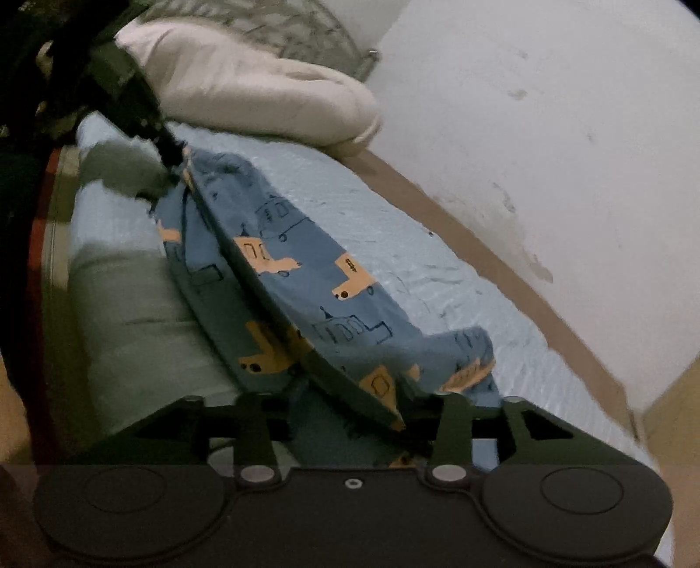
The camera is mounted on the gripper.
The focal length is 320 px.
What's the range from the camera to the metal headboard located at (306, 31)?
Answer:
126.0 centimeters
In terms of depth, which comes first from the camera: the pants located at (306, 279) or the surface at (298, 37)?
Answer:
the pants located at (306, 279)
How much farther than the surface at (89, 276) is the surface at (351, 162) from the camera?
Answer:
102.5 centimeters
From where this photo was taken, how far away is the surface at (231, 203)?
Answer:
28.6 centimeters
